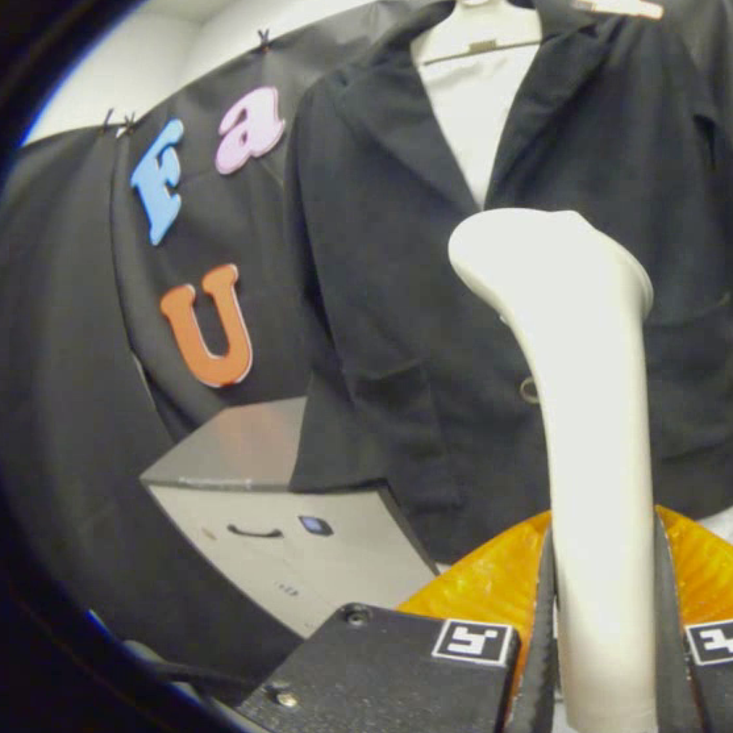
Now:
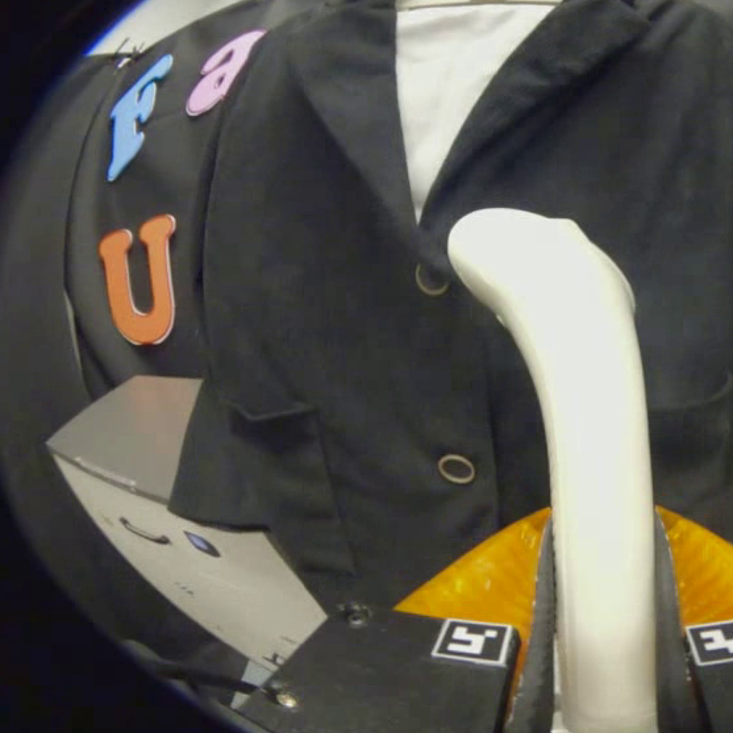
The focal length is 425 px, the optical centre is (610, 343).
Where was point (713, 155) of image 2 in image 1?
[680, 139]
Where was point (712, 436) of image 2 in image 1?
[723, 342]
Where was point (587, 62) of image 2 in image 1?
[572, 88]
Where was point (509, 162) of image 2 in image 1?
[532, 173]
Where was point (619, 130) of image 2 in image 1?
[605, 136]
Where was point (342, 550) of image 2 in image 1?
[452, 479]
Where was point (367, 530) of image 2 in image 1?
[473, 456]
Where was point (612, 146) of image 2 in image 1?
[603, 148]
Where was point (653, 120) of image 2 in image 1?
[628, 123]
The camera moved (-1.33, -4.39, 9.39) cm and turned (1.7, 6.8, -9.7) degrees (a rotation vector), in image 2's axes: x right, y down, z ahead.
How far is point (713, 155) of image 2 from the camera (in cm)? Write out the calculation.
Same point in image 1: (680, 139)
Lens distortion: too large to triangulate
Depth ~ 23.1 cm
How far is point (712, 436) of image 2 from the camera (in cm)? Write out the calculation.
Same point in image 1: (723, 342)
Lens distortion: too large to triangulate
Depth ~ 24.8 cm
